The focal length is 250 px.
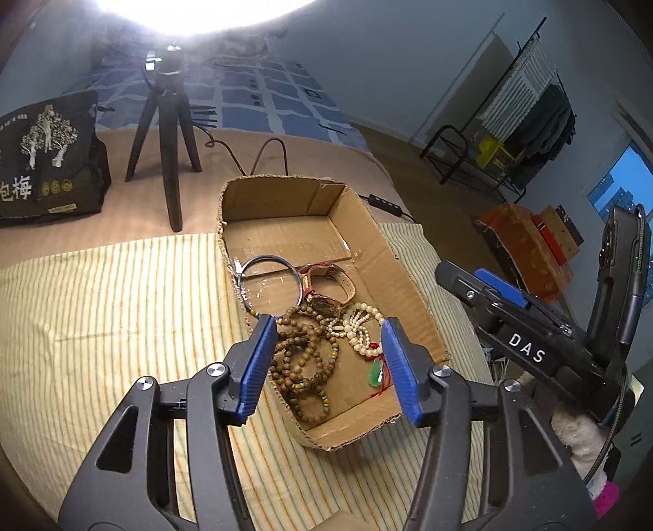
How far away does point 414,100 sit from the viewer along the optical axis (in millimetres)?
1551

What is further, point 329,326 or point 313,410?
point 329,326

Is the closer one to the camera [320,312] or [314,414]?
[314,414]

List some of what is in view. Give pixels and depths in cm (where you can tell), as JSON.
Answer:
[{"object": "dark ring bangle", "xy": [267, 286]}, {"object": "green pendant", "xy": [376, 374], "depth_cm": 23.7}, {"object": "shallow cardboard box", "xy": [402, 282], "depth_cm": 27.3}, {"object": "black printed bag", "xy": [45, 159]}, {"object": "black tripod", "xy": [165, 135], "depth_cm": 19.4}, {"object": "red-strapped watch", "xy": [329, 286], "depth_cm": 28.7}]

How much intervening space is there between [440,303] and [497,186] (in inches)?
114.83

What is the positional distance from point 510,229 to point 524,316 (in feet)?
5.095

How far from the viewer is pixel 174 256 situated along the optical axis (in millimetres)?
230

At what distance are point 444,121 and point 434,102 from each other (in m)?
0.236

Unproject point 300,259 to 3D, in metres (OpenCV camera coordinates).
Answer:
(-0.031, 0.002, 0.289)

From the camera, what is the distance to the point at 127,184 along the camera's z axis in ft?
0.827

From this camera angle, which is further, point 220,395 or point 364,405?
point 364,405

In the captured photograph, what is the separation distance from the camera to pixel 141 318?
181 millimetres

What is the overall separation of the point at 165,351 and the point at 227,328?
6.4 centimetres

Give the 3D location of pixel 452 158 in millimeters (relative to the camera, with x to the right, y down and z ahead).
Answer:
(1209, -957, 2084)

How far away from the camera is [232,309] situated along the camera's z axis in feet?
0.747

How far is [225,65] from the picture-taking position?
0.683 meters

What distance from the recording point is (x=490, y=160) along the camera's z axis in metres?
1.615

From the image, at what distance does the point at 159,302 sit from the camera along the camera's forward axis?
0.646 ft
